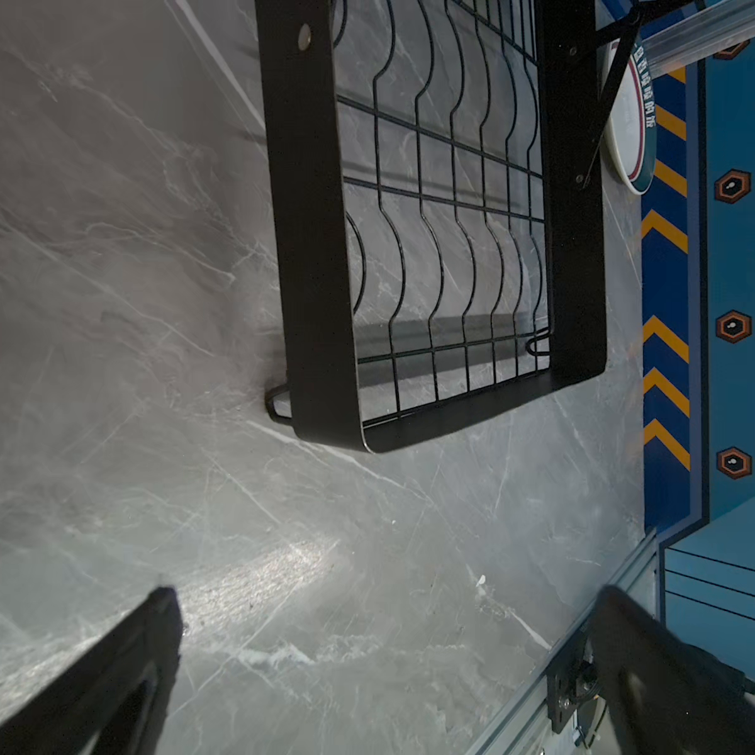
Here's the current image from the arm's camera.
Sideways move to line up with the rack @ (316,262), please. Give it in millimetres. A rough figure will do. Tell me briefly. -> Probably 30 millimeters to the left.
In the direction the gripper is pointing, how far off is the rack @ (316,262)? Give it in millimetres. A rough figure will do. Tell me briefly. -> Roughly 107 millimeters.
